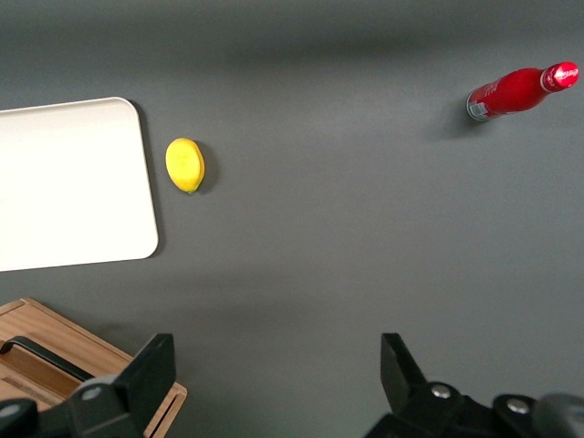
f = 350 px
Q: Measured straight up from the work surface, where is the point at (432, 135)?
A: 0.0 centimeters
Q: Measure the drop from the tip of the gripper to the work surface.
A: 43.7 centimeters
